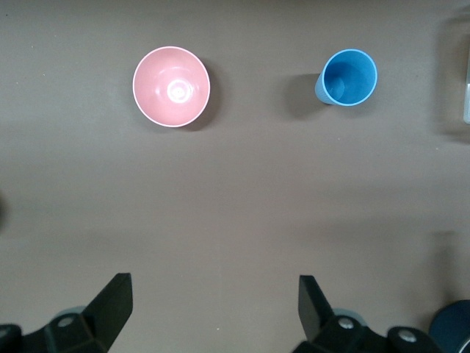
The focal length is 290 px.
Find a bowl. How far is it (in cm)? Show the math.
Pixel: (170, 84)
Edges: (171, 46), (171, 126)
Size in the image = 126 - 46 = 80 px
True size ≈ 13.6 cm
Distance = focal length · true size / size in the image = 290 · 13.6 / 80 = 49.3 cm
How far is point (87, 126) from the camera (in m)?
0.560
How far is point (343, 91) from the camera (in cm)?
52.5
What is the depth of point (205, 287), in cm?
60.3
